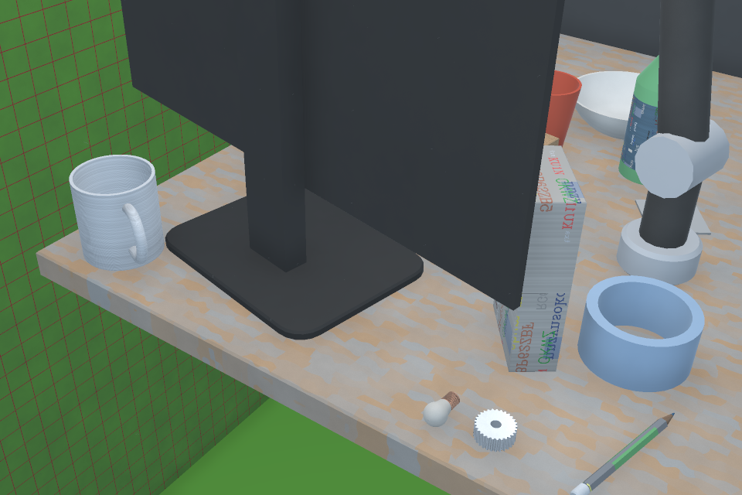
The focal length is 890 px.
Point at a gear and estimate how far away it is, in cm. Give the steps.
Position in the image: (495, 430)
Edges: (473, 427), (515, 433)
Apparent span = √((515 - 473)² + (433 - 427)²) = 42 px
Actual span ≈ 3.1 cm
Depth = focal length × actual span / apparent span = 890 × 3.1 / 42 = 65.7 cm
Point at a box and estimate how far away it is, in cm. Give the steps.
Position in the image: (546, 270)
Edges: (518, 371), (560, 145)
Apparent span = √((560 - 518)² + (371 - 145)²) = 230 px
Actual span ≈ 18.8 cm
Depth = focal length × actual span / apparent span = 890 × 18.8 / 230 = 72.7 cm
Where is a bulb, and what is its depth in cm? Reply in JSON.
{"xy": [440, 409], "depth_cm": 67.8}
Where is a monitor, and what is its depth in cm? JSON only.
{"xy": [359, 138], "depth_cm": 72.0}
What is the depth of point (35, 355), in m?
1.36
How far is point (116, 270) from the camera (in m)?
0.85
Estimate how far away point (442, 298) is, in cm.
82.3
